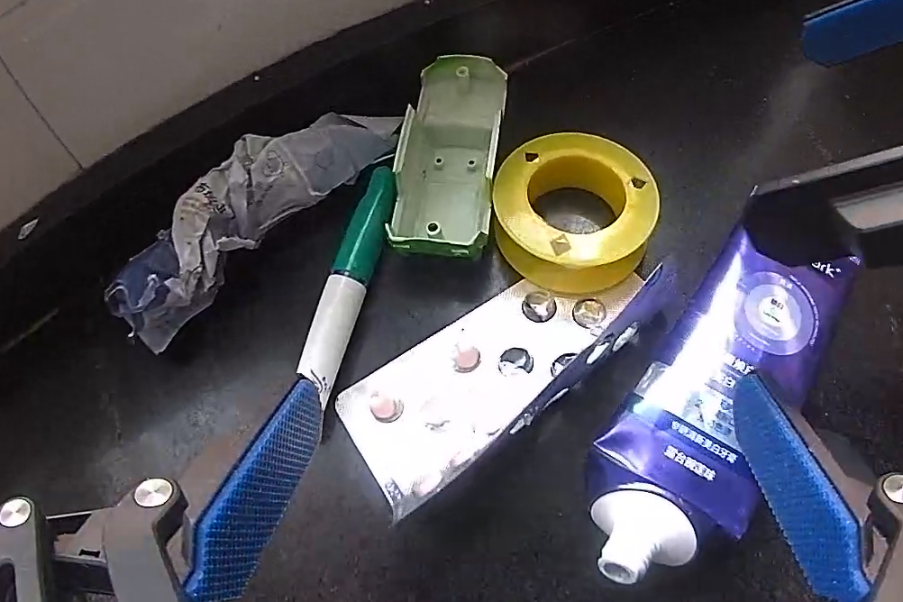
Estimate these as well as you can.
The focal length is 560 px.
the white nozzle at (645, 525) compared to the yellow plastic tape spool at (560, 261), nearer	white nozzle
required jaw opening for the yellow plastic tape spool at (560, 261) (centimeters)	6
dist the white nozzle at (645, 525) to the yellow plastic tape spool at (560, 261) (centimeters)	8
